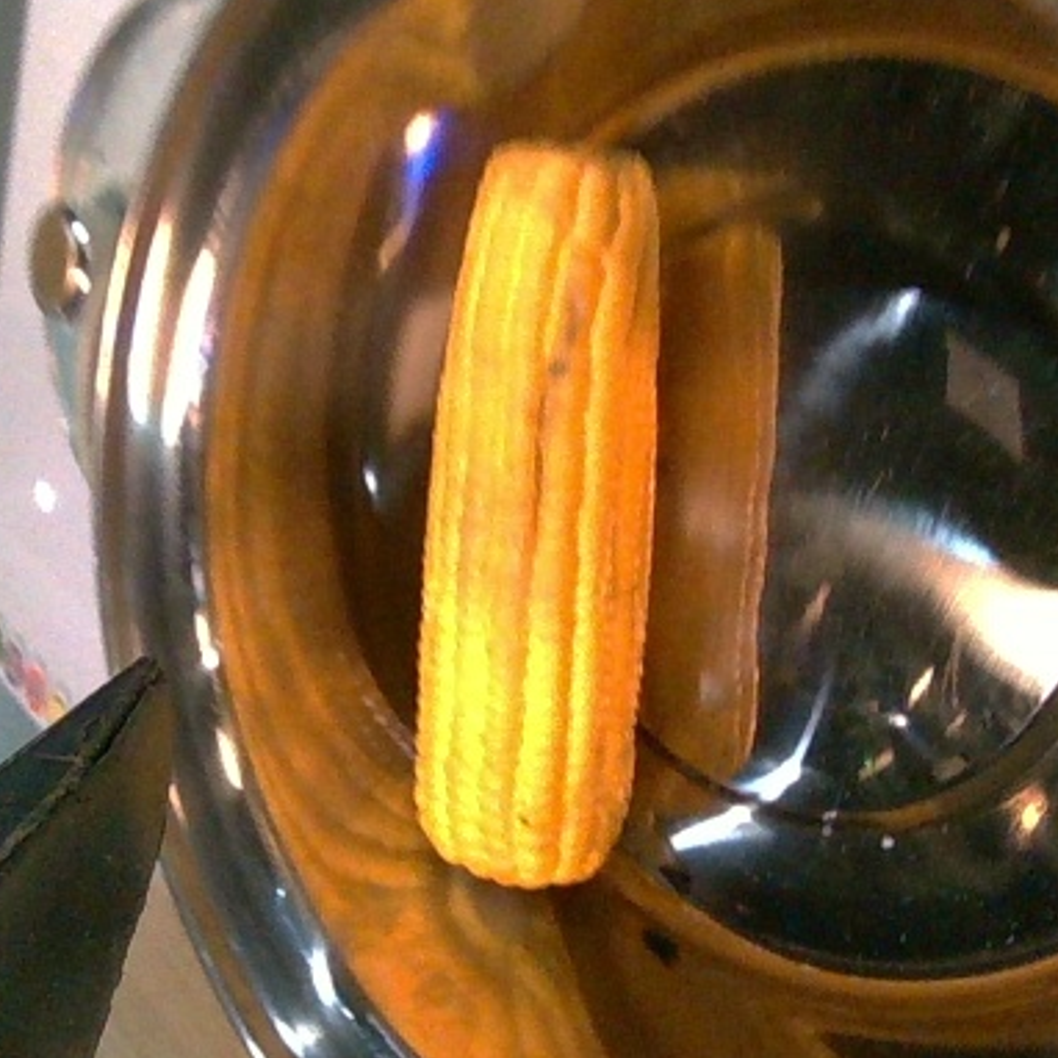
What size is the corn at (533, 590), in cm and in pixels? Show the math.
Real size ≈ 15.2 cm
Endpoints: (509, 886), (571, 149)
Apparent size = √((571 - 509)² + (886 - 149)²) = 740 px
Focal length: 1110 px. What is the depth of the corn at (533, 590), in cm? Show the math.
Depth = focal length · real size / apparent size = 1110 · 15.2 / 740 = 22.8 cm
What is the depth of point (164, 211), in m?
0.228
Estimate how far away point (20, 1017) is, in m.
0.077
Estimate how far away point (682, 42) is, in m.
0.213
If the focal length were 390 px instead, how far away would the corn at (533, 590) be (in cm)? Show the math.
Depth = focal length · real size / apparent size = 390 · 15.2 / 740 = 8.0 cm
